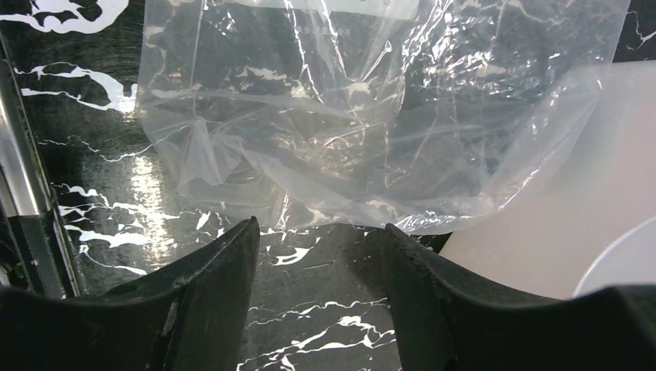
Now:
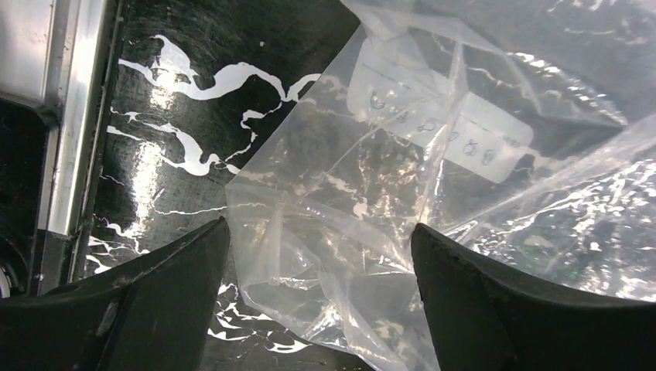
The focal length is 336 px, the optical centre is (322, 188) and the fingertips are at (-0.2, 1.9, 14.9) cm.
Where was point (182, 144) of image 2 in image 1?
[100, 85]
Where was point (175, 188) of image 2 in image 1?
[115, 131]
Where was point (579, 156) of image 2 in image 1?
out of view
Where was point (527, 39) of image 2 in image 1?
out of view
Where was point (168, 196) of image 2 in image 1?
[112, 142]
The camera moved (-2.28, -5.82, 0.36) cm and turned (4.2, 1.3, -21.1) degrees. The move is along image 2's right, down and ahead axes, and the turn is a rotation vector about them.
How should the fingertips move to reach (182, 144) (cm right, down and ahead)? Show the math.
Match in image 1: (100, 85)
Lens distortion: small
Corrected for the turn = (100, 85) rotated by (-4.2, -1.3, 21.1) degrees = (143, 37)
Parallax in y = 37 - 144 = -107 px
Pixels from centre = 37 - 188 = -151 px
Depth = (focal length * move down - pixels from centre * move ahead) / parallax = (336 * (-5.82) - (-151) * 0.36) / (-107) = (-1955.52 - (-54.36)) / (-107) = -1901.16 / (-107) = 17.8 cm
Right of the camera = (x - centre x) * depth / focal length = (182 - 322) * 17.8 / 336 = -7.4 cm
Down from the camera = (y - centre y) * depth / focal length = (144 - 188) * 17.8 / 336 = -2.3 cm
From the fingertips = (right, down, depth) - fingertips = (-7.4, -2.3, 17.8) - (-0.2, 1.9, 14.9) = (-7.2, -4.2, 2.9) cm
Between the fingers? no
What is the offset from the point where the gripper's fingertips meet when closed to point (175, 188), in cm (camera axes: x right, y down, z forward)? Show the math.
Match in image 1: (115, 131)
Lens distortion: small
Corrected for the turn = (115, 131) rotated by (-4.2, -1.3, 21.1) degrees = (138, 83)
Parallax in y = 83 - 188 = -105 px
Pixels from centre = 83 - 188 = -105 px
Depth = (focal length * move down - pixels from centre * move ahead) / parallax = (336 * (-5.82) - (-105) * 0.36) / (-105) = (-1955.52 - (-37.8)) / (-105) = -1917.72 / (-105) = 18.3 cm
Right of the camera = (x - centre x) * depth / focal length = (175 - 322) * 18.3 / 336 = -8.0 cm
Down from the camera = (y - centre y) * depth / focal length = (188 - 188) * 18.3 / 336 = 0.0 cm
From the fingertips = (right, down, depth) - fingertips = (-8.0, 0.0, 18.3) - (-0.2, 1.9, 14.9) = (-7.8, -1.9, 3.4) cm
Between the fingers? no
